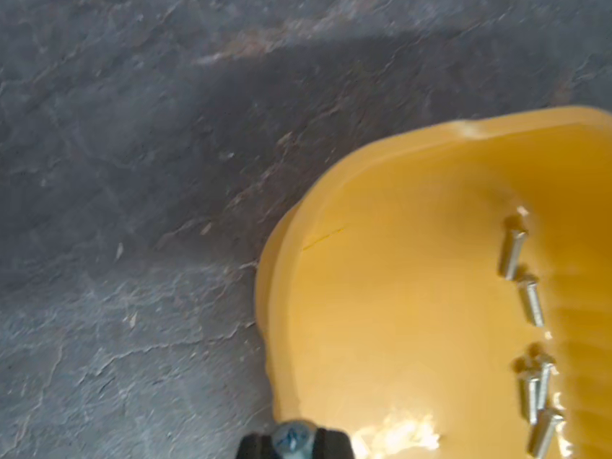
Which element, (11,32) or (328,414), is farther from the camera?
(328,414)

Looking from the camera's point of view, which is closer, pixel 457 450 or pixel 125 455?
pixel 125 455

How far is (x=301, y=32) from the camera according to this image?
21.0 centimetres

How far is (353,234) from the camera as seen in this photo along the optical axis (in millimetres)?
214

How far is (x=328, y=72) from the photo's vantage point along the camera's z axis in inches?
8.42

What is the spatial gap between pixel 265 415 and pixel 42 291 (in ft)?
0.322

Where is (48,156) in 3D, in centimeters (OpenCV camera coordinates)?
(-9.7, -2.6, 17.6)

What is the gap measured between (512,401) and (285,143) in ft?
0.519

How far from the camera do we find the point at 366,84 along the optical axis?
0.220 m

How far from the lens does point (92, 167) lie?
181mm

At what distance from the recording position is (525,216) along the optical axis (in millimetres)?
243

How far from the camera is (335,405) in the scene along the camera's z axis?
0.689 feet

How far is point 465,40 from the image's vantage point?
0.785 feet

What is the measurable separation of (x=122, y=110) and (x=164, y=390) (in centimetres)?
10.3

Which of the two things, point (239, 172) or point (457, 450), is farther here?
point (457, 450)

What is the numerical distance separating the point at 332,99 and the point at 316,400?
0.121 m

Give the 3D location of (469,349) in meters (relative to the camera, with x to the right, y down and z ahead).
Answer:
(0.075, 0.051, 0.234)

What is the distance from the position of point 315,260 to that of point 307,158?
0.136ft

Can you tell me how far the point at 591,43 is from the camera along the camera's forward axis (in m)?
0.268

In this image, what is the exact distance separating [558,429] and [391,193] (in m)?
0.139

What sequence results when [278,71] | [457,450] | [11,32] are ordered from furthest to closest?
[457,450]
[278,71]
[11,32]

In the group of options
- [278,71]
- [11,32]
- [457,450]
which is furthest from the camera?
[457,450]

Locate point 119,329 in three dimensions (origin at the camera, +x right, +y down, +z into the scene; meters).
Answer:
(-0.071, 0.035, 0.184)
